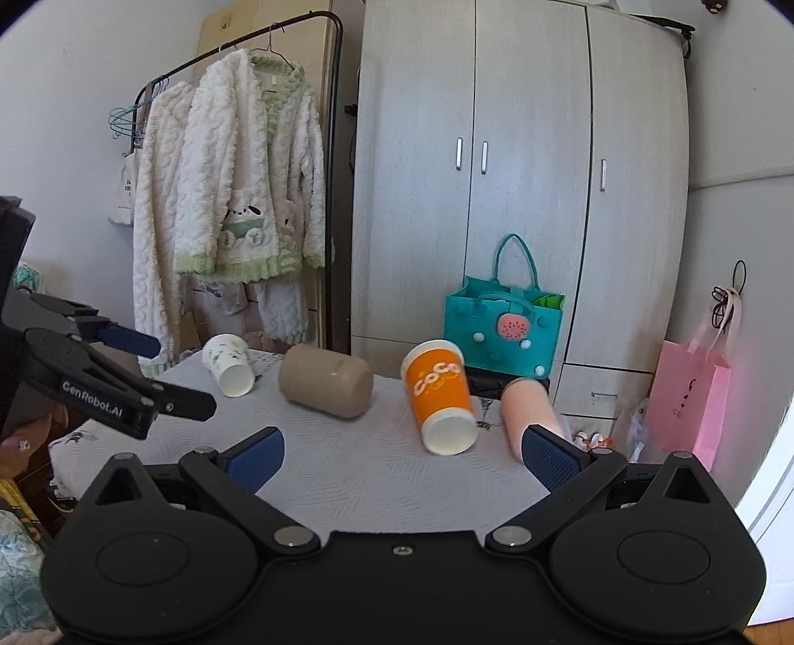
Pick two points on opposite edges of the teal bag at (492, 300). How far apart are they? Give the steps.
Actual size ≈ 28.1 cm
Edge pixels: (454, 293), (562, 313)
Size in pixels = √((562 − 454)² + (313 − 293)²) = 110 px
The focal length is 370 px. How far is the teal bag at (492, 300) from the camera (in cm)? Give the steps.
Distance from the camera = focal length × actual size ÷ size in pixels = 370 × 28.1 ÷ 110 = 94.5 cm
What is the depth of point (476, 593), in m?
0.043
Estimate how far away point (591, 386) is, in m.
1.105
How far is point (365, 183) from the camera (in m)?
1.042
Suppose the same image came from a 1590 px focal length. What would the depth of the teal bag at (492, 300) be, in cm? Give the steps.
Distance from the camera = focal length × actual size ÷ size in pixels = 1590 × 28.1 ÷ 110 = 406.2 cm
